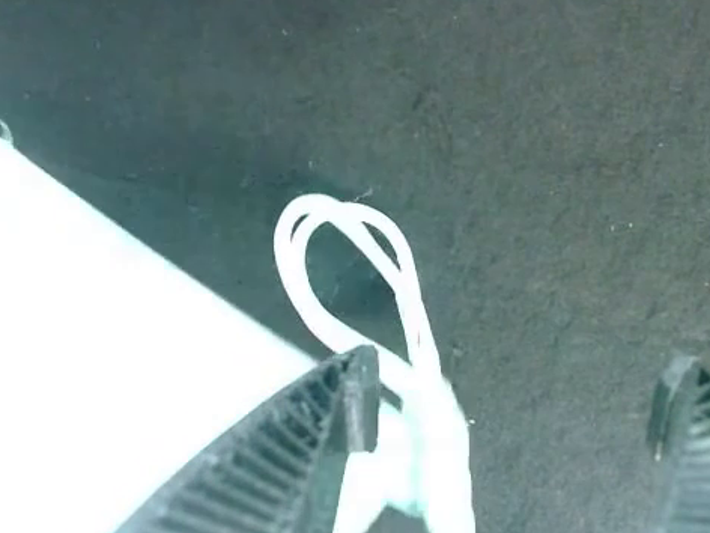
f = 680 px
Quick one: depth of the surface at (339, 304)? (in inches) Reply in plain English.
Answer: The surface at (339, 304) appears at a camera distance of 10.6 in.
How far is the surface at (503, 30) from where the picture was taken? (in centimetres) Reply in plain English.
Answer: The surface at (503, 30) is at a depth of 24.9 cm.
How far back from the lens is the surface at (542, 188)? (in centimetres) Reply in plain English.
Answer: The surface at (542, 188) lies at roughly 25.4 cm from the camera.
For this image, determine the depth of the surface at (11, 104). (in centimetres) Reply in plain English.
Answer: Seen from the camera, the surface at (11, 104) lies at a depth of 27.8 cm.
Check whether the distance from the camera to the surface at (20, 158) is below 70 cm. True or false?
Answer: true
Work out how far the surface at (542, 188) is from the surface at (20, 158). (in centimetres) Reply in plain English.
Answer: The surface at (542, 188) and the surface at (20, 158) are 20.4 cm apart.
